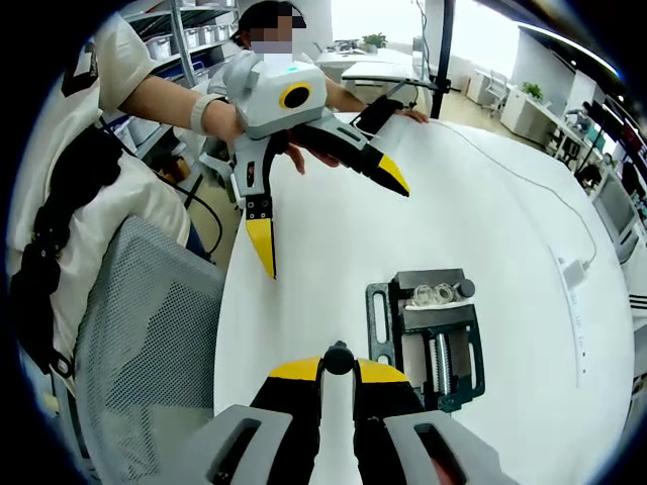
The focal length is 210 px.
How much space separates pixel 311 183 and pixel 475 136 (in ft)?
1.667

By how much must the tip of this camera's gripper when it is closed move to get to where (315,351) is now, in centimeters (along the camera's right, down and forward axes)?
(-2.2, 4.1, 8.9)

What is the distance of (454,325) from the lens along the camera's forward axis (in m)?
0.179

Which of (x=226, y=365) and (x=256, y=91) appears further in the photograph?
(x=226, y=365)

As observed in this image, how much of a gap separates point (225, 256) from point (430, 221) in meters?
1.189

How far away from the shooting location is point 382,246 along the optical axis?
0.908 feet

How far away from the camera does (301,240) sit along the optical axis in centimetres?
28.7

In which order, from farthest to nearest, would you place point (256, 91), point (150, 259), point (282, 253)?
point (282, 253), point (150, 259), point (256, 91)

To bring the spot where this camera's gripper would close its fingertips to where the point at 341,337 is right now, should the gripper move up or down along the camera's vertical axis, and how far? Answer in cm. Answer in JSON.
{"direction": "down", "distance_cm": 2.8}

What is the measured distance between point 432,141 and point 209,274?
52.0cm

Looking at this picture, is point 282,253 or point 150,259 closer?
point 150,259

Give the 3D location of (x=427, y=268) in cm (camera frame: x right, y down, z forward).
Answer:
(12.1, 1.6, 25.6)

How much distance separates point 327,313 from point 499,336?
0.749 feet

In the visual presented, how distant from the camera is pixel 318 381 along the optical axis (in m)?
0.078

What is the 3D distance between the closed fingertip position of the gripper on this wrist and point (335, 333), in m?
0.101

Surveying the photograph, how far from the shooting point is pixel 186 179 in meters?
1.528

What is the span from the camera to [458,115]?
210.4cm

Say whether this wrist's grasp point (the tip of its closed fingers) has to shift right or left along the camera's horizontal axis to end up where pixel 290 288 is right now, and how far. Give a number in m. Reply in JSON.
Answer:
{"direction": "left", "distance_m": 0.055}

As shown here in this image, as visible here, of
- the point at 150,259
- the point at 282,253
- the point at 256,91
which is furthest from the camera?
the point at 282,253

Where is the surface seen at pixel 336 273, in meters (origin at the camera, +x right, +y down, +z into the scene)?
(0.004, 0.022, 0.261)

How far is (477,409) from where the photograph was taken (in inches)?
6.22

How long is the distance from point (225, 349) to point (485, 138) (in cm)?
77.6

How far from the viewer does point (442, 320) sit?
0.589ft

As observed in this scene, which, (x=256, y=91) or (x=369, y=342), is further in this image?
(x=369, y=342)

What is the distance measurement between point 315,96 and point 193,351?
31.6 centimetres

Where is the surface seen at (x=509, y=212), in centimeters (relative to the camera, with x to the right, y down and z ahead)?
(33.4, -8.1, 30.0)

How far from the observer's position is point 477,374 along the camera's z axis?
0.176 metres
